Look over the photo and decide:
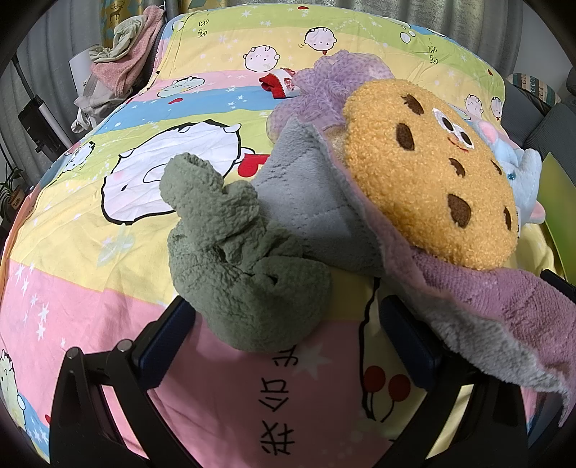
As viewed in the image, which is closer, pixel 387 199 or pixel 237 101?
pixel 387 199

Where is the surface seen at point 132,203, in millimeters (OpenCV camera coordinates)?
(-128, -27, 147)

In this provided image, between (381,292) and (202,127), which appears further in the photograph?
(202,127)

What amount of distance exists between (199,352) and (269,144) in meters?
0.174

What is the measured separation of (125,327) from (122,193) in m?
0.122

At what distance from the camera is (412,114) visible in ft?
0.268

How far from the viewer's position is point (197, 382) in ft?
0.257

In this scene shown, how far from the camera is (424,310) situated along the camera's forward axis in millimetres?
68

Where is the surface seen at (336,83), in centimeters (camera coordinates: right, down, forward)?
(3.5, -11.2, 13.2)

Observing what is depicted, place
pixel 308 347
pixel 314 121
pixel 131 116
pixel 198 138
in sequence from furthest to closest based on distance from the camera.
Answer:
pixel 131 116 > pixel 198 138 > pixel 314 121 > pixel 308 347

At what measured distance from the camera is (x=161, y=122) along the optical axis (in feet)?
0.762

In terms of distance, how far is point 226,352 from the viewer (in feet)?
0.295

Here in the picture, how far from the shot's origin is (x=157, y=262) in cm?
11.7

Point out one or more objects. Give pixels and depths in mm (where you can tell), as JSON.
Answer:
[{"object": "bed sheet", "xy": [72, 252]}, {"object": "cookie plush", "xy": [428, 180], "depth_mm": 74}, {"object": "green fleece sock", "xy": [238, 259], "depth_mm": 88}, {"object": "grey-and-mauve towel", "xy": [317, 202], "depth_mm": 94}]

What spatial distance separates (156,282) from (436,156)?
15.9 centimetres

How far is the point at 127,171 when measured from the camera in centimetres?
17.2

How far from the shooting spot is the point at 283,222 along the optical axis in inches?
3.95

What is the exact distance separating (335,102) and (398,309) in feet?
0.432
